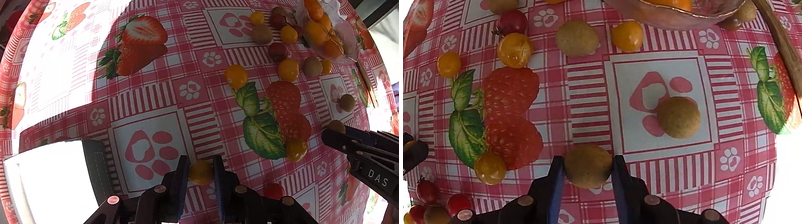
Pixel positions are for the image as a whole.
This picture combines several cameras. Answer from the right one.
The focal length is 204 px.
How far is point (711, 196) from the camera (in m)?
0.118
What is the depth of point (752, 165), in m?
0.117
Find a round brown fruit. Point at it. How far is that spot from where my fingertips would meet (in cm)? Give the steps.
Where the fingertips would meet: pixel (589, 167), depth ≈ 12.9 cm
Round brown fruit: pixel (588, 166), depth ≈ 10.9 cm
Ahead = object depth - fingertip depth = 10.9 - 12.9 = -2.0 cm
Right of the fingertips ≈ 0.0 cm
Down from the fingertips ≈ -0.6 cm
Distance = sqrt(ahead^2 + right^2 + down^2) = sqrt((-2.0)^2 + 0.0^2 + (-0.6)^2) = 2.1 cm
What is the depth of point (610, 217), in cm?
12.3
